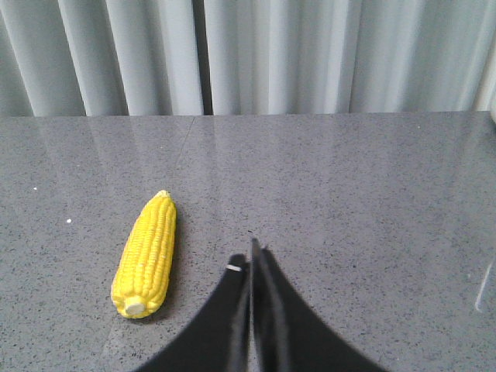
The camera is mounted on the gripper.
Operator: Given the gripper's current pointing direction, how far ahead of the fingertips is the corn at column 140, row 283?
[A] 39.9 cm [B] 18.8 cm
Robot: B
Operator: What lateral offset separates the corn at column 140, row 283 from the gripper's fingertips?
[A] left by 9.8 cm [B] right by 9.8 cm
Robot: A
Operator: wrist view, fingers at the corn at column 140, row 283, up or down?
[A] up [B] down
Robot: B
